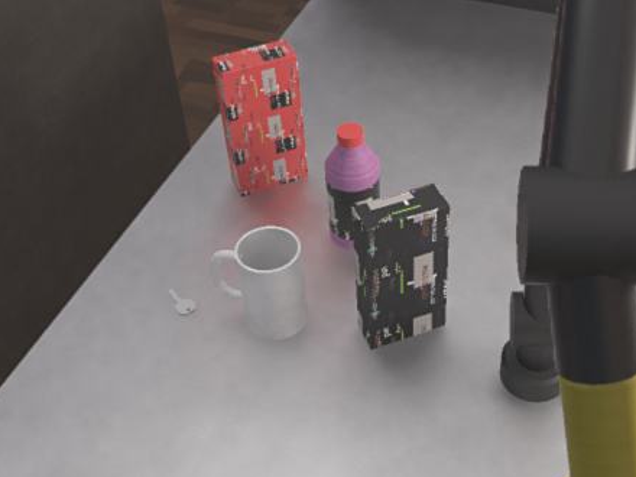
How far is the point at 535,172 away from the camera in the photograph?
417mm

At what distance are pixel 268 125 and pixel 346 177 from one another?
15.1 centimetres

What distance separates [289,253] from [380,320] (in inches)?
4.93

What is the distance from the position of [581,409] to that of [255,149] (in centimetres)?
79.3

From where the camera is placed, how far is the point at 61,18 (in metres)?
1.57

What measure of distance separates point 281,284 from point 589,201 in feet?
2.00

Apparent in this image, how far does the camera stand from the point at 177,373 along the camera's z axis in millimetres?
1026

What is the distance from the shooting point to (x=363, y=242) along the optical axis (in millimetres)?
925

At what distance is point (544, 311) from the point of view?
885 mm

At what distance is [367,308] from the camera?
98.7cm

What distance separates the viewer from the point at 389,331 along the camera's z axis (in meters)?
1.02

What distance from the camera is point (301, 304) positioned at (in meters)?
1.04

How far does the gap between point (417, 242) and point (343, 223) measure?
18.9 cm

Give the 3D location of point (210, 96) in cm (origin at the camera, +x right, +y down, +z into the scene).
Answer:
(-27.2, -36.2, 245.2)

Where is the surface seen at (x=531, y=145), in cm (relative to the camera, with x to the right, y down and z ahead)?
(28.7, -12.6, 126.2)

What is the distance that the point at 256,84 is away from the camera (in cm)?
112.0

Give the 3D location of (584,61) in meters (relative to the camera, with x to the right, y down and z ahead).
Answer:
(0.123, -0.082, 0.430)
